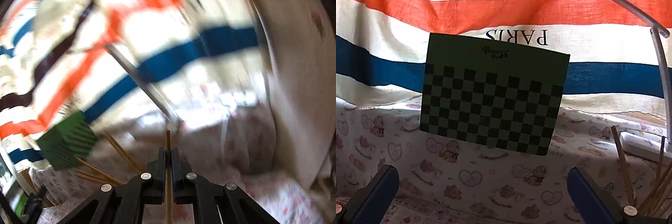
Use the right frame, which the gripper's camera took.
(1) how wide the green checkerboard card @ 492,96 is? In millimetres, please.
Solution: 173 millimetres
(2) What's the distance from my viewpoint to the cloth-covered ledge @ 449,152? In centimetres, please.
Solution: 29 centimetres
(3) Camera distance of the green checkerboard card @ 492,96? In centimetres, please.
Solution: 24 centimetres
